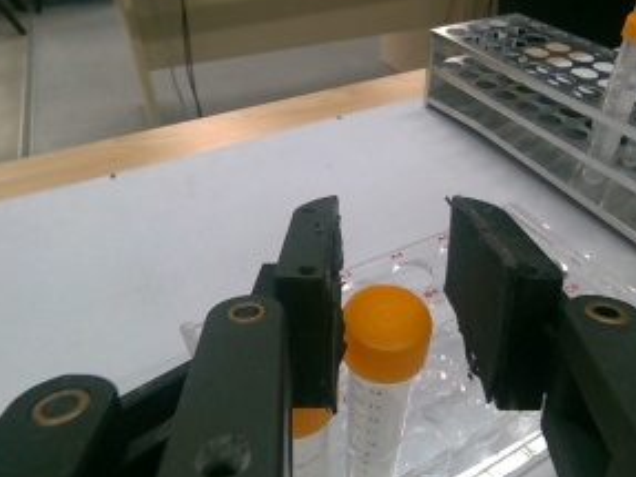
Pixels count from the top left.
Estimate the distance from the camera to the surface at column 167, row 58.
Around 1.45 meters
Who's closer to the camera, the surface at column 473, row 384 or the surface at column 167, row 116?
The surface at column 473, row 384
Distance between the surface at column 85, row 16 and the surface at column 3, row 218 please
Around 3.42 meters
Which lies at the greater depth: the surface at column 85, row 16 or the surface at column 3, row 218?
The surface at column 85, row 16
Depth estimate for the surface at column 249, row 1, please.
Around 1.43 meters
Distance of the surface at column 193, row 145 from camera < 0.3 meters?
No
